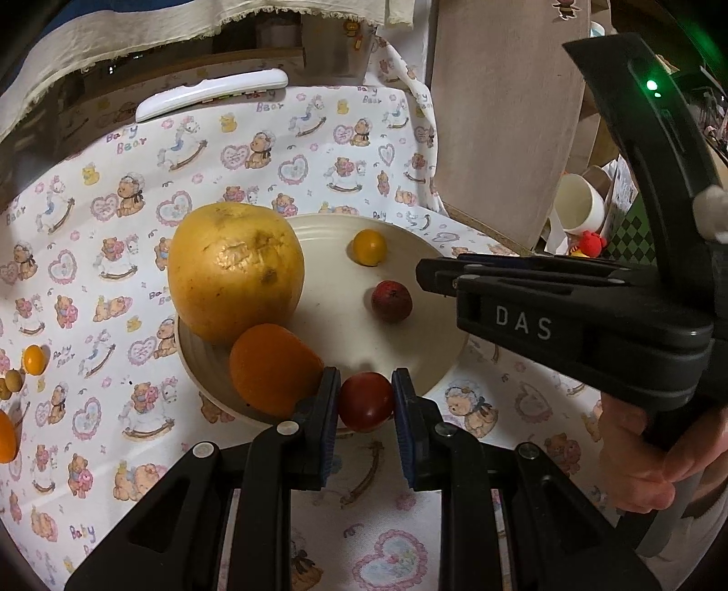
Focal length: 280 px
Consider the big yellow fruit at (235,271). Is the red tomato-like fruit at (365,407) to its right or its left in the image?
Right

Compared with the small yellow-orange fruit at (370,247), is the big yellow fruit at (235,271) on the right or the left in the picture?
Left

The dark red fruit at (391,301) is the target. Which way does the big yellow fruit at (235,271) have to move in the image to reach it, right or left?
Right

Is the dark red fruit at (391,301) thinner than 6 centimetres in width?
Yes

